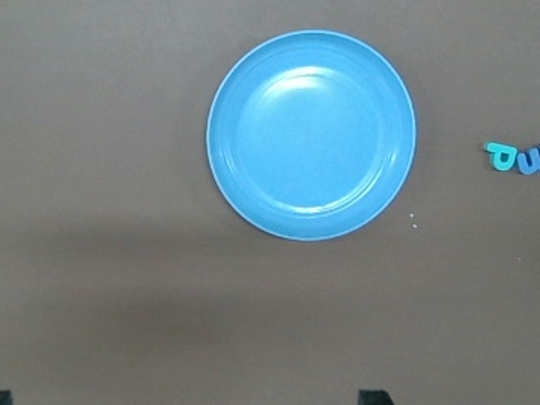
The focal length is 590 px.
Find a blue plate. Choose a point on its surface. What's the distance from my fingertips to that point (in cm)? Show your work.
Where the fingertips would meet: pixel (187, 403), depth ≈ 16.4 cm
Blue plate: pixel (312, 127), depth ≈ 56.1 cm
Forward = object depth − fingertip depth = 56.1 − 16.4 = 39.7 cm
Right of the fingertips ≈ 9.5 cm
Down from the fingertips ≈ -11.6 cm
Total distance = √(forward² + right² + down²) = √(39.7² + 9.5² + (-11.6)²) = 42.4 cm
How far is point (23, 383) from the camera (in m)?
0.600
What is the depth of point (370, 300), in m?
0.600
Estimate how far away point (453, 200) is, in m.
0.587
